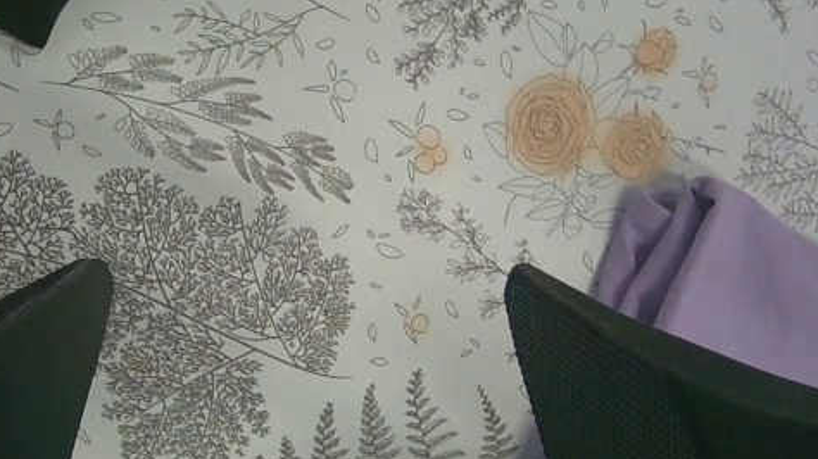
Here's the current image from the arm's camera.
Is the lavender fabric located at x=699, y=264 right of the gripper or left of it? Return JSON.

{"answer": "right"}

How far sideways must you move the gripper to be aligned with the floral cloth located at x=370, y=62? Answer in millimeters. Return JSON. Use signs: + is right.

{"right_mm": 23}

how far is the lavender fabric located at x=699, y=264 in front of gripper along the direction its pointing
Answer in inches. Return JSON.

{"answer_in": 2.4}

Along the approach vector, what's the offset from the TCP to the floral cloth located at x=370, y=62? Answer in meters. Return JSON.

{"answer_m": 0.113}

